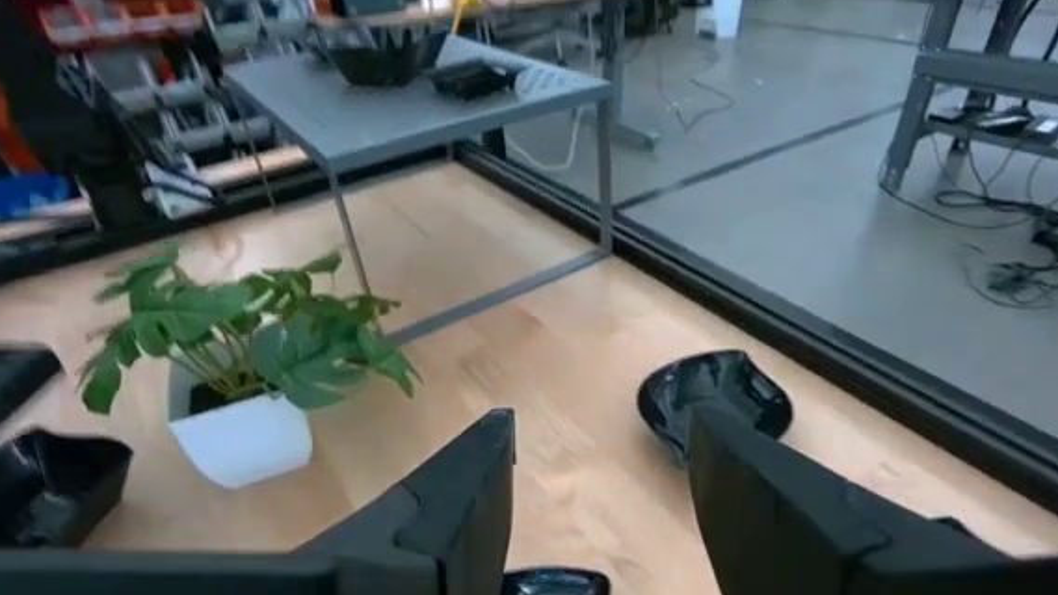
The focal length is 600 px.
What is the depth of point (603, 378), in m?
0.421
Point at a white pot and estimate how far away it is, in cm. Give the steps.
Pixel: (244, 441)
Opposite edges: (170, 417), (309, 458)
Apparent size = √((309 - 170)² + (458 - 417)²) = 145 px
Actual size ≈ 8.0 cm
Distance from the camera = focal length × actual size / apparent size = 600 × 8.0 / 145 = 33.1 cm
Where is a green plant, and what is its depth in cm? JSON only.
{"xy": [264, 335], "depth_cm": 30.7}
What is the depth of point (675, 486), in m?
0.344
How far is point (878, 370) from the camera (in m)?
0.388
